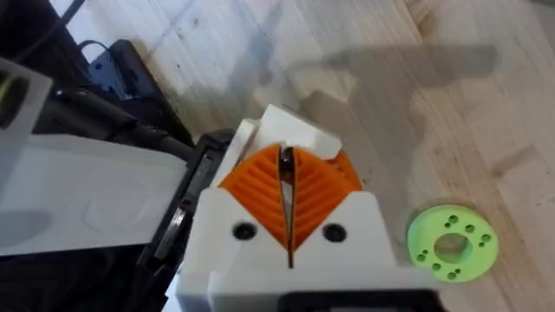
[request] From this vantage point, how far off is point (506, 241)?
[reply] around 35.0 centimeters
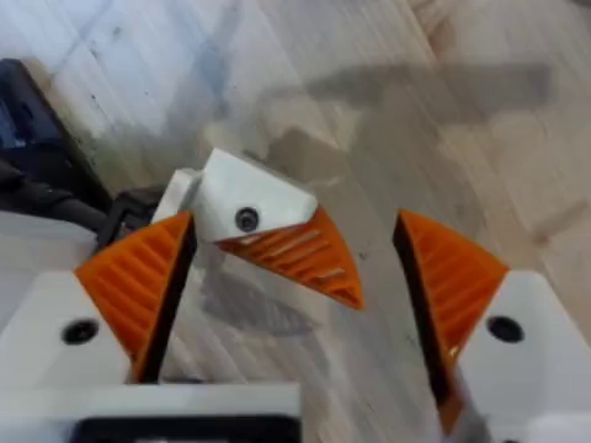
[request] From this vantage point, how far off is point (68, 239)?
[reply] around 18.3 centimeters
